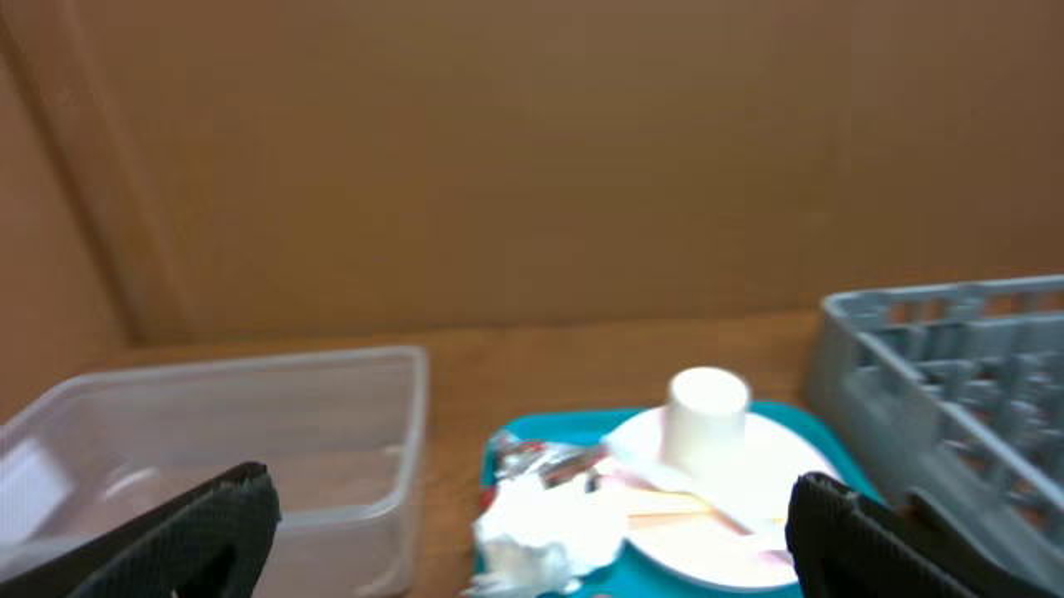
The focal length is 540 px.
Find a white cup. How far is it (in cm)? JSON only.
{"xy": [707, 407], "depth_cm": 40.4}
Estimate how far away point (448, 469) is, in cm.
48.5
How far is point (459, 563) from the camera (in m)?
0.40
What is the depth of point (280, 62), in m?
0.55
